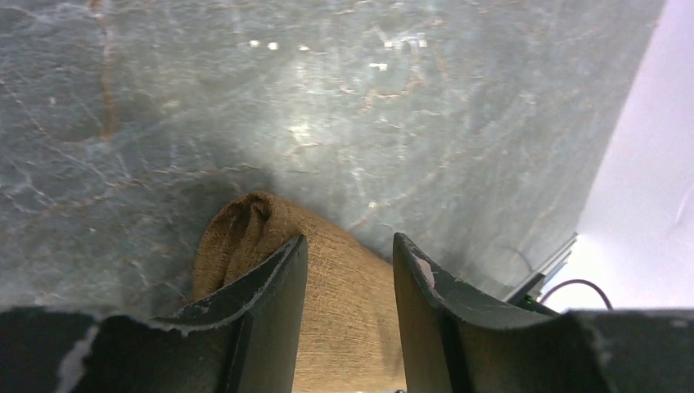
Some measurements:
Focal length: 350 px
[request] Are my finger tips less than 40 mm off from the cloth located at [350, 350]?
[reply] no
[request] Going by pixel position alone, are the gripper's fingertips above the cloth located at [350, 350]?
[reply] yes
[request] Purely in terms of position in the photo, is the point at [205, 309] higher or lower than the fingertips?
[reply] lower
